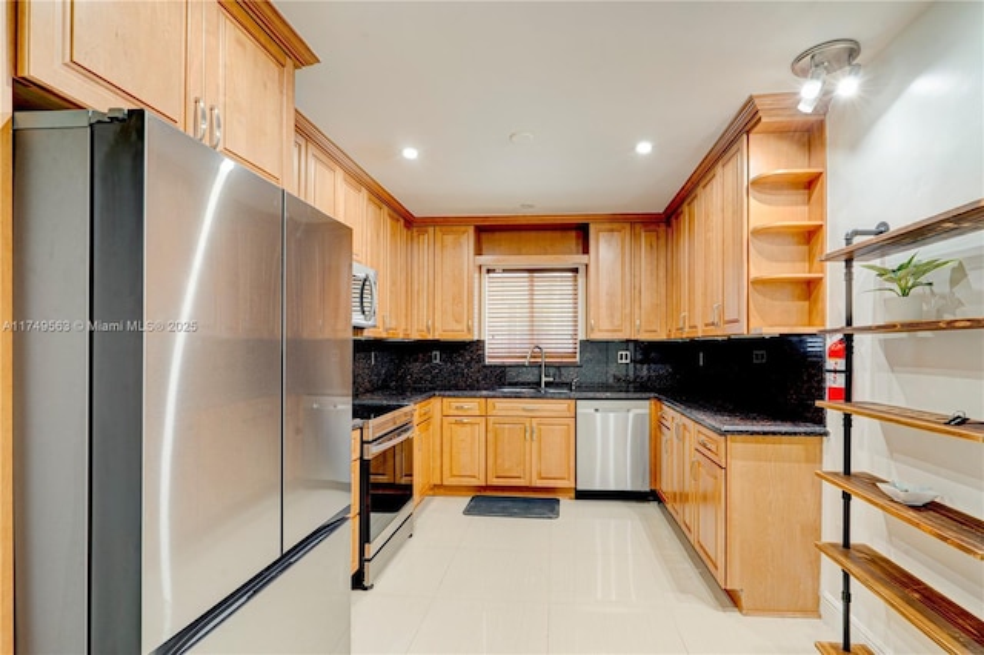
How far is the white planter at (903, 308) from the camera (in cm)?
181.3
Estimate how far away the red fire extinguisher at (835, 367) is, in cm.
228.7
